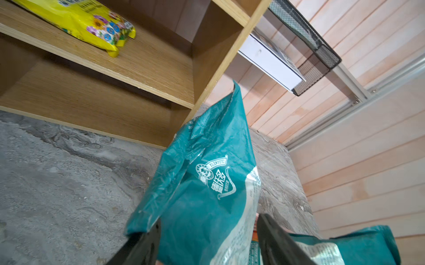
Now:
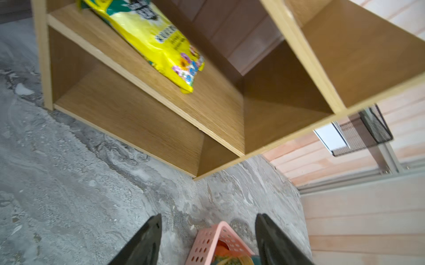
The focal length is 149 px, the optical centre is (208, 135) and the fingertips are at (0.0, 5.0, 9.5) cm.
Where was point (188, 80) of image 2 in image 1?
[108, 38]
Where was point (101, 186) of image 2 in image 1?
[63, 170]
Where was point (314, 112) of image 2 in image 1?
[233, 36]
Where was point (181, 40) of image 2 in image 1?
[95, 6]
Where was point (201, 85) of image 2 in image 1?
[136, 50]
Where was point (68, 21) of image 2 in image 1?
out of view
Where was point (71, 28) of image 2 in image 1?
out of view
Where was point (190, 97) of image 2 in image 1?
[122, 60]
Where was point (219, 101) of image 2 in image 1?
[159, 63]
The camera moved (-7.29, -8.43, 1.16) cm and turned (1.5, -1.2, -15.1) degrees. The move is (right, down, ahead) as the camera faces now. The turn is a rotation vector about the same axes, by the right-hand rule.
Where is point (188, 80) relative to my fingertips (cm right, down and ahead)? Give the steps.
Same point in image 1: (108, 38)
Lens distortion: small
With the camera's turn undone = (108, 38) rotated by (-1.5, 1.2, 15.1) degrees = (141, 23)
Shift in y = 23 - 80 = -57 px
Pixels from centre = 23 - 135 = -112 px
Depth = (focal length * move down - pixels from centre * move ahead) / shift = (149 * (-8.43) - (-112) * 1.16) / (-57) = (-1256.07 - (-129.92)) / (-57) = -1126.15 / (-57) = 19.8 cm
Right of the camera: about -2.7 cm
Down from the camera: about -6.9 cm
Offset = (right, down, depth) - fingertips = (-2.7, -6.9, 19.8) - (0.0, 5.0, 9.5) = (-2.7, -11.9, 10.3) cm
Between the fingers? no
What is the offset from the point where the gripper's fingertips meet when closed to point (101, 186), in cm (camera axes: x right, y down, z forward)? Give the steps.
Same point in image 1: (63, 170)
Lens distortion: small
With the camera's turn undone = (63, 170) rotated by (-1.5, 1.2, 15.1) degrees = (64, 135)
Shift in y = 135 - 186 = -51 px
Pixels from centre = 135 - 135 = 0 px
Depth = (focal length * move down - pixels from centre * move ahead) / shift = (149 * (-8.43) - 0 * 1.16) / (-51) = (-1256.07 - 0) / (-51) = -1256.07 / (-51) = 24.6 cm
Right of the camera: about -17.8 cm
Down from the camera: about 7.9 cm
Offset = (right, down, depth) - fingertips = (-17.8, 7.9, 24.6) - (0.0, 5.0, 9.5) = (-17.8, 2.9, 15.1) cm
Between the fingers? no
